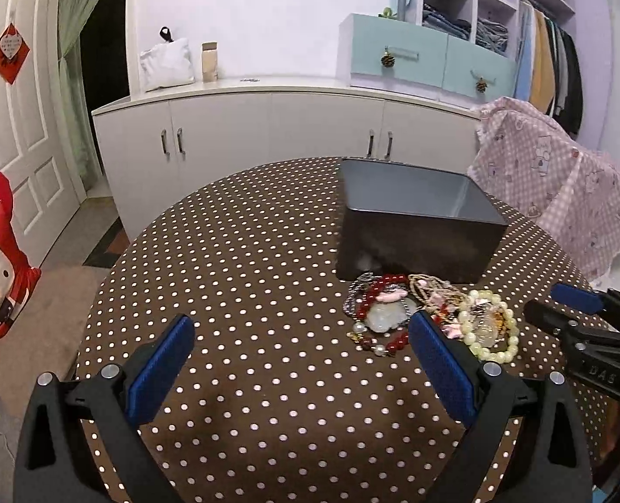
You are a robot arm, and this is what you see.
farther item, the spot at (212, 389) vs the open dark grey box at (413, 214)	the open dark grey box at (413, 214)
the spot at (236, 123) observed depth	807 mm
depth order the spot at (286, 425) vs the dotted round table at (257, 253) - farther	the dotted round table at (257, 253)
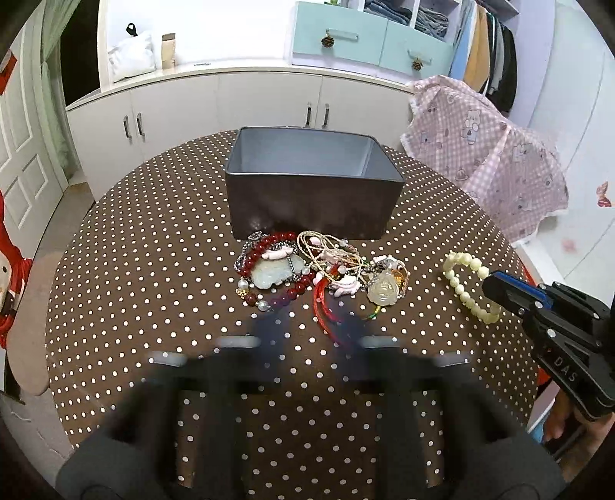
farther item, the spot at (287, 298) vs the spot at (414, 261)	the spot at (414, 261)
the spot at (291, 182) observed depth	164 mm
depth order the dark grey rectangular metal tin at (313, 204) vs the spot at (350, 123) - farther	the spot at (350, 123)
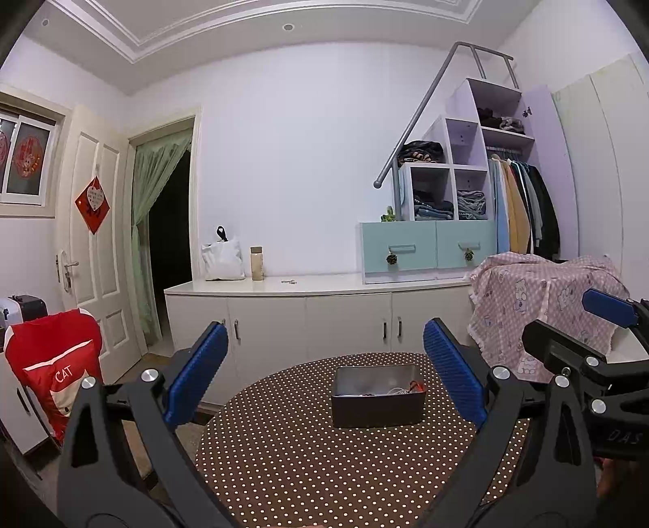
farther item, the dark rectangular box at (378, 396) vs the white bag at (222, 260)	the white bag
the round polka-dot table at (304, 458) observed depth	252 mm
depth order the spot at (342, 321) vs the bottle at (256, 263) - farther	the bottle at (256, 263)
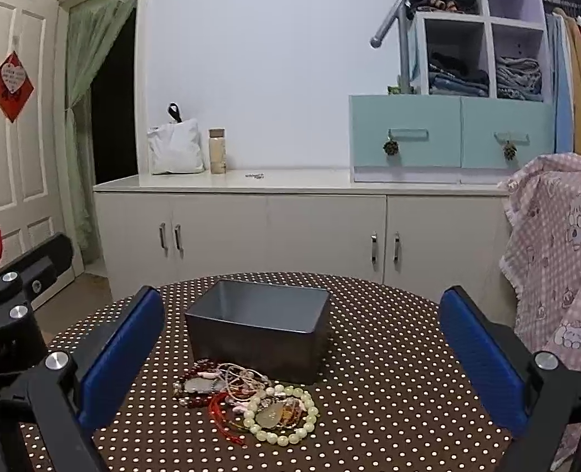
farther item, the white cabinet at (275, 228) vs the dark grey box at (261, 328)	the white cabinet
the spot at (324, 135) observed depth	1414 mm
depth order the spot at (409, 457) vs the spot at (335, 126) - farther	the spot at (335, 126)
